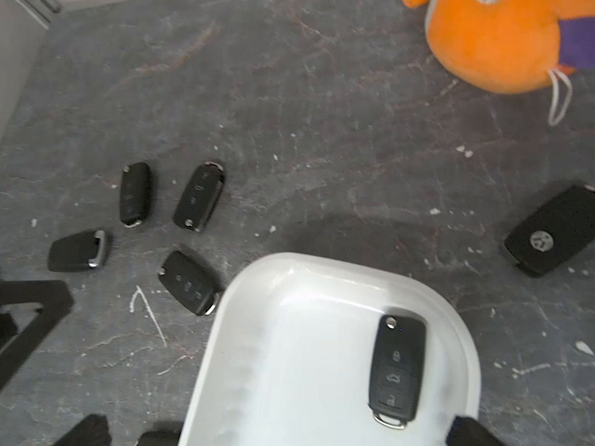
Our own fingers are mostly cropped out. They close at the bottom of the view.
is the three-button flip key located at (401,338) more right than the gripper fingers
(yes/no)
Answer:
Yes.
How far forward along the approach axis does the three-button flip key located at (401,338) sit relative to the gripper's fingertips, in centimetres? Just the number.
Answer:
12.3
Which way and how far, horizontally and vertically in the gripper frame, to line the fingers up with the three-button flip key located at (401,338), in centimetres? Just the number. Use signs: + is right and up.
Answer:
(8.0, -8.2)
